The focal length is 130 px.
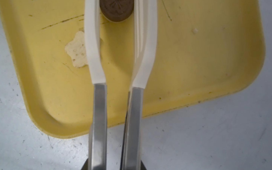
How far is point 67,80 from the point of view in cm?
11.1

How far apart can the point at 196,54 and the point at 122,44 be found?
0.236 feet

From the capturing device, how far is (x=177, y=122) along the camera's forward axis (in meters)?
0.14

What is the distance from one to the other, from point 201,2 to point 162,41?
0.164 feet

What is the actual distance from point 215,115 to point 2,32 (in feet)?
0.74

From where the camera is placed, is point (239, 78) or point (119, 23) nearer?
point (119, 23)

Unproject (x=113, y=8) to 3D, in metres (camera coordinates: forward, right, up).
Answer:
(0.109, -0.020, 0.060)

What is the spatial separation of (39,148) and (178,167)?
14.6 centimetres

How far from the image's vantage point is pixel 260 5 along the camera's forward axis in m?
0.15

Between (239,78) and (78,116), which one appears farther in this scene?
(239,78)

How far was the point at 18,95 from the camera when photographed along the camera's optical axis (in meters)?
0.10

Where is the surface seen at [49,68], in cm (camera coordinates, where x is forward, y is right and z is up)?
(10.8, -8.3, 1.5)

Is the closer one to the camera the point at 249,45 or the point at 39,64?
the point at 39,64

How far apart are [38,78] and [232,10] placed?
196 millimetres

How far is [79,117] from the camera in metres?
0.11

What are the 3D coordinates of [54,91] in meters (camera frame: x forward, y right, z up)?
(0.109, -0.078, -0.006)

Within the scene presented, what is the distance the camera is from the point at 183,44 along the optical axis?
0.437 feet

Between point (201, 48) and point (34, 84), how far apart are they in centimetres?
16.3

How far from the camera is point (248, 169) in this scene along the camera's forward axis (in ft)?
0.50

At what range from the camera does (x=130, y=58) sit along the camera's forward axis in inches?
4.82

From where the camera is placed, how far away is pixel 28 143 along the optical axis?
4.23 inches
